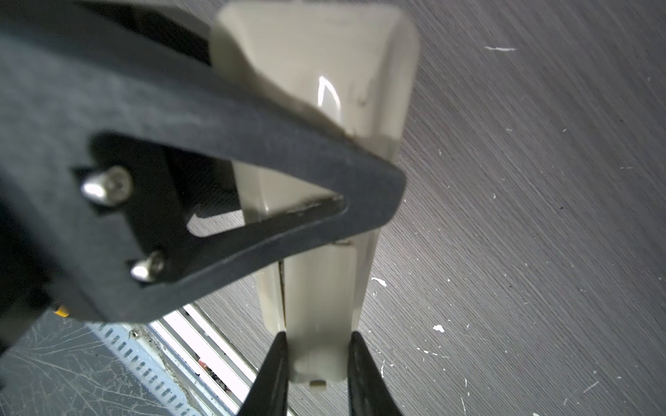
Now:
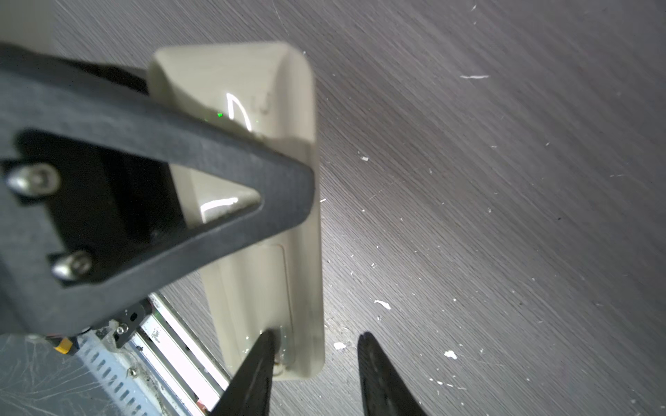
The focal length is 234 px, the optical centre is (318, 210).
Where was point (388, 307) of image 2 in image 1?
[384, 284]
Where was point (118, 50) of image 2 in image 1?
out of view
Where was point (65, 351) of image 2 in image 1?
[65, 314]
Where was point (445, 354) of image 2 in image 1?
[434, 327]
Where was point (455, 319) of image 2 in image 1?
[447, 298]
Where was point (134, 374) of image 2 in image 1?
[136, 336]
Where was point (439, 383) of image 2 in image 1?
[425, 352]
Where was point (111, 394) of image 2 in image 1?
[115, 352]
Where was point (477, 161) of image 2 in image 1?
[489, 144]
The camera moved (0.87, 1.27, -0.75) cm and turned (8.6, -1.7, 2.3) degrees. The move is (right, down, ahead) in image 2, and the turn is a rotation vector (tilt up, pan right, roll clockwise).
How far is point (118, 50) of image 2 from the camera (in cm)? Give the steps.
In image 1: out of view, so can't triangulate
Depth ≈ 26.3 cm
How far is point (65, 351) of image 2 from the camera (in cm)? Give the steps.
In image 1: (65, 314)
Lens distortion: small, but non-square pixels can throw off triangulation
Depth ≈ 24.6 cm
